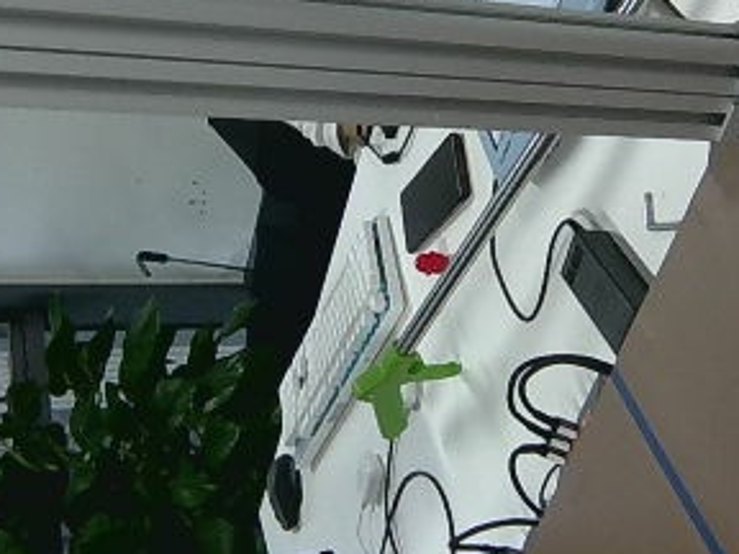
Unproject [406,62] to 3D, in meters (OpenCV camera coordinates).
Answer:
(0.018, -0.103, 0.569)

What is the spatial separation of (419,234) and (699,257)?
23.12 inches

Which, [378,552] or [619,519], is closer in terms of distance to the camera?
[619,519]

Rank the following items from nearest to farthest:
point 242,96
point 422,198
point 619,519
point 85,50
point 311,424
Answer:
point 85,50 < point 242,96 < point 619,519 < point 422,198 < point 311,424

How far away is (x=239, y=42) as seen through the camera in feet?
1.769

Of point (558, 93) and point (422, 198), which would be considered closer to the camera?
point (558, 93)

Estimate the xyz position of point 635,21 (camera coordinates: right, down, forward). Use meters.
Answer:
(0.139, -0.133, 0.614)

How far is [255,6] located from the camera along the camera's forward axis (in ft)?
1.749

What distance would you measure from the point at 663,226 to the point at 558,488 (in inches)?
8.17

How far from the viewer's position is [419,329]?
3.712 feet

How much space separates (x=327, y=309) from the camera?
156.1 cm

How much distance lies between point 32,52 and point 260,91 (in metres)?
0.105

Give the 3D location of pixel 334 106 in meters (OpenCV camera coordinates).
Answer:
(-0.017, -0.083, 0.574)

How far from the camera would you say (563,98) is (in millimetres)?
609

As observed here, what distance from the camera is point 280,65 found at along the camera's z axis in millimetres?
551

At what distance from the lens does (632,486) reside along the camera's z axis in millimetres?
798

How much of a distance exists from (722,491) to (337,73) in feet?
1.138

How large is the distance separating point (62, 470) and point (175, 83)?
2731mm

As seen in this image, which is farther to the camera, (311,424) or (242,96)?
(311,424)

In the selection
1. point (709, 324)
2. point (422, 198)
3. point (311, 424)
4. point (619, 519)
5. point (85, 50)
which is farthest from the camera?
point (311, 424)

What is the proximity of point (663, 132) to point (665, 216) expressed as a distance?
0.249 metres

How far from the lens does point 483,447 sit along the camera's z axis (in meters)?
1.175

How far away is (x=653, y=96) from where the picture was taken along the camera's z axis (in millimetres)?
626
